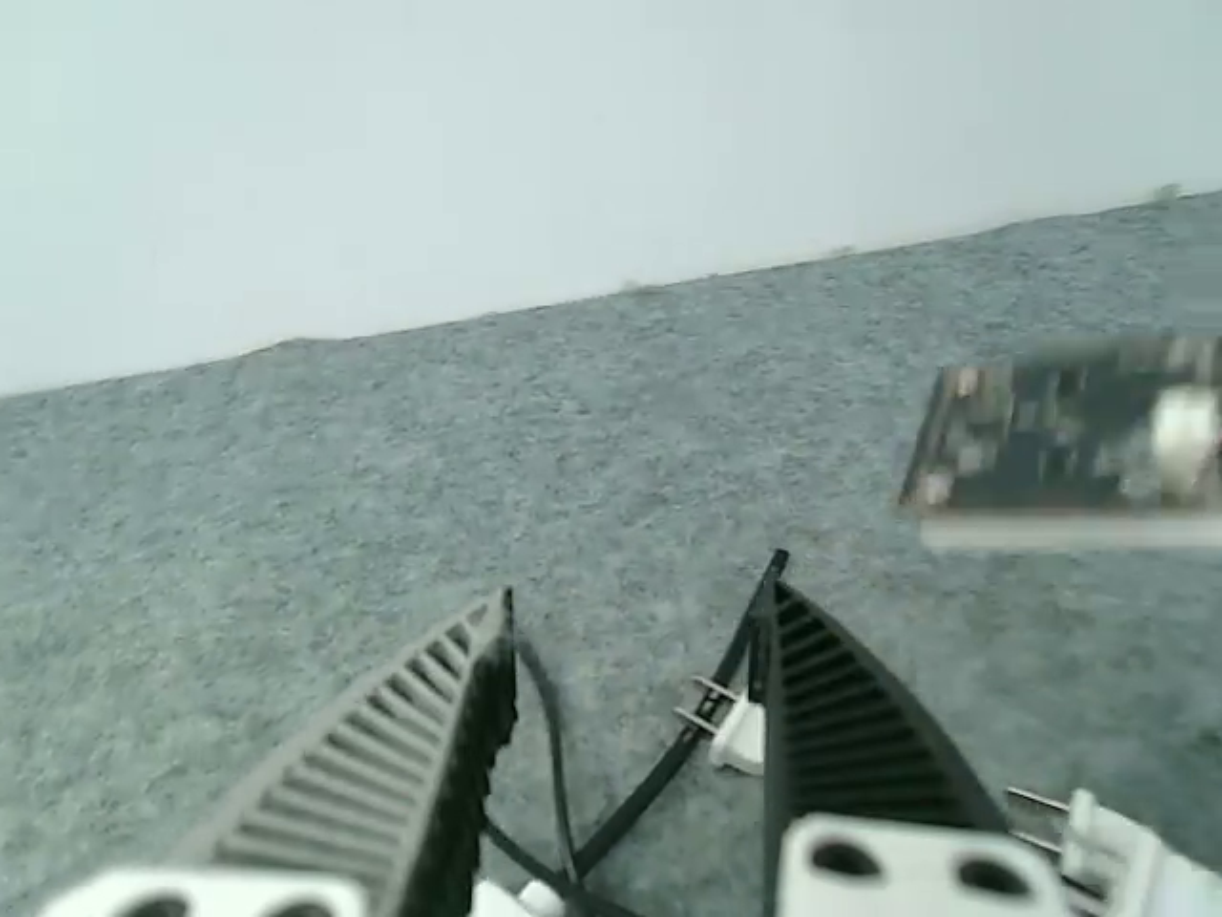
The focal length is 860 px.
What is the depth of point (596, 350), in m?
0.424
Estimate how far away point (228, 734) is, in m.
0.270
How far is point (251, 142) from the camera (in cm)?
39.6
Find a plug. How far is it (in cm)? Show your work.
Location: (736, 746)
Edge pixels: (710, 761), (738, 694)
Size in the image = sqrt((738 - 710)^2 + (761 - 694)^2) = 73 px
Actual size: about 2.1 cm
Depth = focal length * actual size / size in the image = 860 * 2.1 / 73 = 24.7 cm
